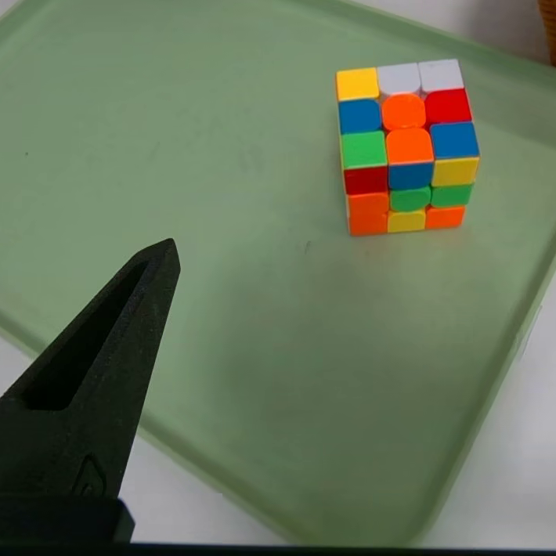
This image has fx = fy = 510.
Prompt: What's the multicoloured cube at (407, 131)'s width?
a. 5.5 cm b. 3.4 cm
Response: a

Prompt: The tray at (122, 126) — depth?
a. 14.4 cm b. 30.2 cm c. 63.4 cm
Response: b

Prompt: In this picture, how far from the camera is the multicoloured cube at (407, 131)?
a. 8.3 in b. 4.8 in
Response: a

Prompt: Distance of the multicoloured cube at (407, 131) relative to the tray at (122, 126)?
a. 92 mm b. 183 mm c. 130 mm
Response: b

